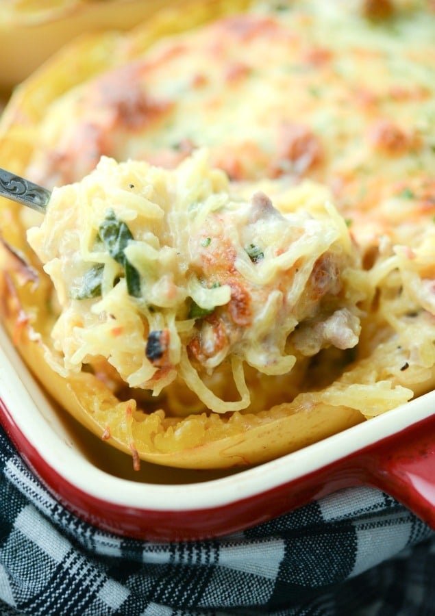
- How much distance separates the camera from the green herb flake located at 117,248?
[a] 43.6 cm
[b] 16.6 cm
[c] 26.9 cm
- c
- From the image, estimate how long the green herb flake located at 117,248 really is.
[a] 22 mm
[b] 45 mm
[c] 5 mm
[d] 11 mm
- a
